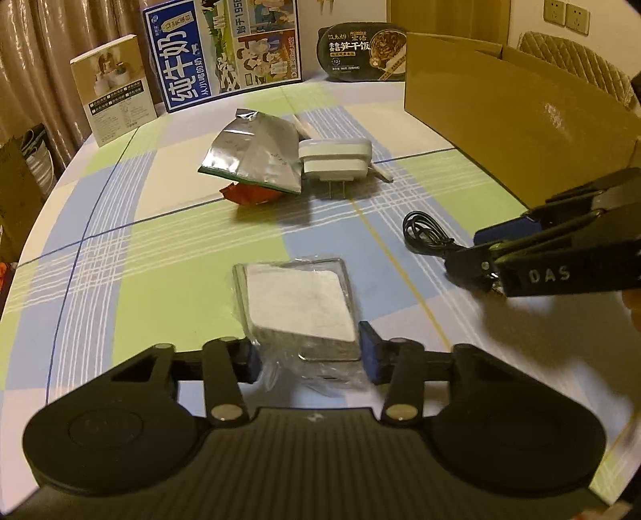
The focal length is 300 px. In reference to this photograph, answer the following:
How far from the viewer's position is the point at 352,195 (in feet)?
0.896

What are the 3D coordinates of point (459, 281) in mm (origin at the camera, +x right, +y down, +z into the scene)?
(104, 19, 197)

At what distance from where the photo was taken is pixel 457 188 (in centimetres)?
27.4

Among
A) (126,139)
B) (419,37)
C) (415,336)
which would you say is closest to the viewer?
(415,336)

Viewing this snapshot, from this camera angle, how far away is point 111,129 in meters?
0.423

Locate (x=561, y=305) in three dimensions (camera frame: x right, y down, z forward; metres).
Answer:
(0.191, 0.039, 0.171)

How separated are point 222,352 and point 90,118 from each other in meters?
0.548

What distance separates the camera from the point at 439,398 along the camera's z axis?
13.9 centimetres

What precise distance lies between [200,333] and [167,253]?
91mm

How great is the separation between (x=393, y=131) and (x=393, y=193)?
0.462ft

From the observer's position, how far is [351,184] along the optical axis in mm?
285

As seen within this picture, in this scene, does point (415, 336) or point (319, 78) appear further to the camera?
point (319, 78)

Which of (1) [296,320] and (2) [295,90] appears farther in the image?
(2) [295,90]

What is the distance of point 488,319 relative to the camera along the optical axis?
173 mm

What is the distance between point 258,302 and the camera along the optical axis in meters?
0.140

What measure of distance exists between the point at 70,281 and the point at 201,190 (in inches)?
6.67

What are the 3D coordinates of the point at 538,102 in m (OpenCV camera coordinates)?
(0.196, -0.134, 0.182)

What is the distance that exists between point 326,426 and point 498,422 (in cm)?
3.9

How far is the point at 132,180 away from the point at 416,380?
0.390 metres

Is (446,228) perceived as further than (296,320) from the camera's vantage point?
Yes

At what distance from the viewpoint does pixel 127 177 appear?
336mm

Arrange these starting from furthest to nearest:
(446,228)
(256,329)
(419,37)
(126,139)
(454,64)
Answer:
(126,139) > (419,37) > (454,64) > (446,228) > (256,329)

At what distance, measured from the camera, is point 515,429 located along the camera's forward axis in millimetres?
45
